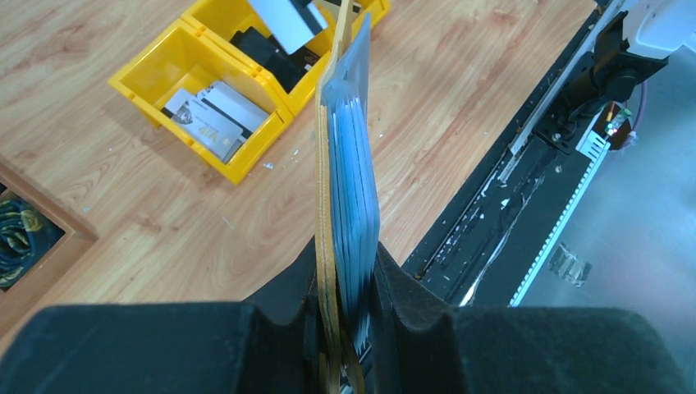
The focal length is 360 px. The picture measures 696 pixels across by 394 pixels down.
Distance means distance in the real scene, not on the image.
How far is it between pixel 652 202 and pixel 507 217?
254 mm

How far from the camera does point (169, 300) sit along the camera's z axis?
42.9 cm

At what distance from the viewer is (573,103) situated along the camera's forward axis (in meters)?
0.551

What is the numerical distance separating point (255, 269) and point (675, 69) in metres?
0.794

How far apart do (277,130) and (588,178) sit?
0.475 meters

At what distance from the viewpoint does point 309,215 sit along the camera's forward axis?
477mm

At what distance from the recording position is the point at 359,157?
4.19 inches

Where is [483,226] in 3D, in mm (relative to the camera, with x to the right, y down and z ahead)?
(184, 38, 505)

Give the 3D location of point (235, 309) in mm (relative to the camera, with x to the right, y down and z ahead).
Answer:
(-12, 11, 35)

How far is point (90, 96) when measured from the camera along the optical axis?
0.476 m

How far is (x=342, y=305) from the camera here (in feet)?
0.338

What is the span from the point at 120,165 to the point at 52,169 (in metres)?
0.080

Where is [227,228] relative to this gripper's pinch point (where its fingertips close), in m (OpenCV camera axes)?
(-0.163, 0.018, 0.309)

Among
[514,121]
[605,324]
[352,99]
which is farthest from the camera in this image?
[514,121]

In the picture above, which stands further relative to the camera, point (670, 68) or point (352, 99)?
point (670, 68)

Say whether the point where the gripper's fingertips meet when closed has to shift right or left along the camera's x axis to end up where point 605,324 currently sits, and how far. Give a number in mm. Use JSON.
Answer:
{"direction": "right", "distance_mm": 25}

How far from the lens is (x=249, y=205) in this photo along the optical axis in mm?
469

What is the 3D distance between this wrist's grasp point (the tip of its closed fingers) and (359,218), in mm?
48

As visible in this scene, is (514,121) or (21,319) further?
(514,121)

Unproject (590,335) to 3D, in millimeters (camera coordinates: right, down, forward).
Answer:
(22, 13, 33)

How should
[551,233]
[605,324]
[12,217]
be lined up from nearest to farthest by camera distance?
[605,324], [12,217], [551,233]

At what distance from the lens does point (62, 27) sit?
49.4 cm

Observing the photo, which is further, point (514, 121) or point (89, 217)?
point (514, 121)

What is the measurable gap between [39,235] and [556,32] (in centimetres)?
80.0

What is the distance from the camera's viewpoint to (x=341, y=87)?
113 millimetres

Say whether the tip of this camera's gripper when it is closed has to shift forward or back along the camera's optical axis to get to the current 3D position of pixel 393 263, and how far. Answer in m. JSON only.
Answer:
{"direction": "back", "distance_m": 0.037}

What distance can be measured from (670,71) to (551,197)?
0.363 meters
